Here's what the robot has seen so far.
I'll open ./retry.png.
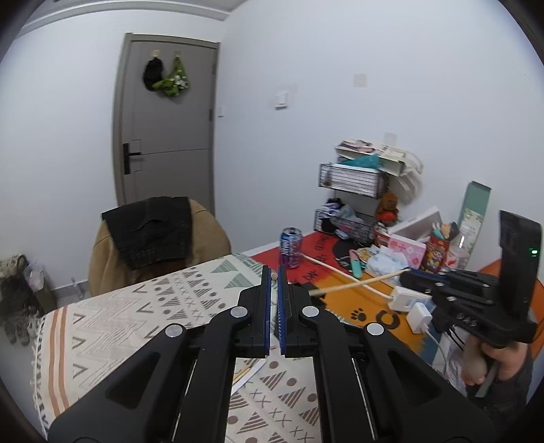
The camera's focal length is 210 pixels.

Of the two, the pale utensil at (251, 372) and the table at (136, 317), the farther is the table.
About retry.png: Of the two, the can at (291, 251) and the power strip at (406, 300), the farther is the can.
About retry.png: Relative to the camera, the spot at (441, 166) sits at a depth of 56.6 cm.
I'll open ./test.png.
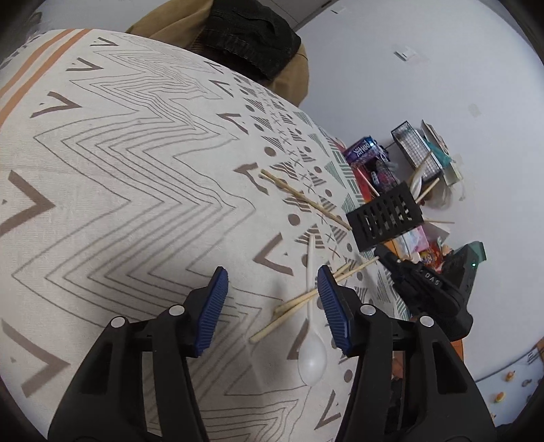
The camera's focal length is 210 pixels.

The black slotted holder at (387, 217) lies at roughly 30.3 cm from the camera.
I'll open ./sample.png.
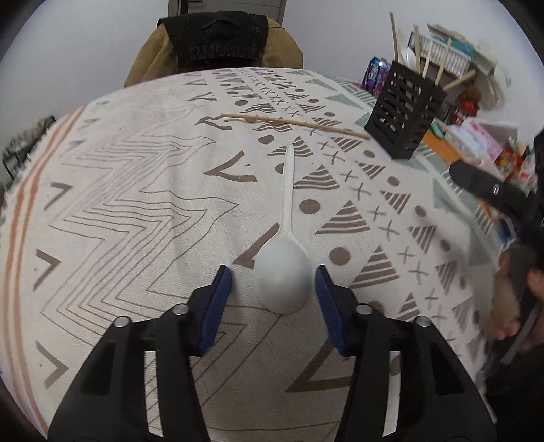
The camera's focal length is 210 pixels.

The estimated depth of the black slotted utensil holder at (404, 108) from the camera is 19.8 cm.
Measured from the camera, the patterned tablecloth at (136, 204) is 14.1 cm away.
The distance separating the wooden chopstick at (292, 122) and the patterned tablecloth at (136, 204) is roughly 19.6 cm.
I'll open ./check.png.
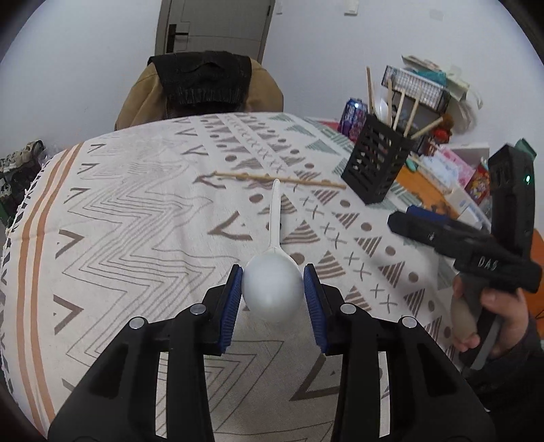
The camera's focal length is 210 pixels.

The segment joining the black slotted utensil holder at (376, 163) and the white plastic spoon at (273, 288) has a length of 24.7 cm.
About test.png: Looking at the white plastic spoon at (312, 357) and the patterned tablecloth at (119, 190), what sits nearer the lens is the patterned tablecloth.
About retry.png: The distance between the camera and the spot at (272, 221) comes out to 136.0 cm.
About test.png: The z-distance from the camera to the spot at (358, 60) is 90.5 cm.
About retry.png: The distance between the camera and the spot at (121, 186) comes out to 129.1 cm.
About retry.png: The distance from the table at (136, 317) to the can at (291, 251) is 44.7 cm.
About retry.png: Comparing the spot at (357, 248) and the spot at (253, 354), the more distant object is the spot at (357, 248).
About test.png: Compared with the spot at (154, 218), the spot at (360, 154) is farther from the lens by 40.7 cm.
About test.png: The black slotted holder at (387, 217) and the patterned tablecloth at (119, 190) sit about 34.7 cm from each other.
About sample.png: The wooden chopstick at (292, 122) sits 23.8 cm from the camera.
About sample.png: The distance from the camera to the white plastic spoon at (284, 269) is 12.7 cm.
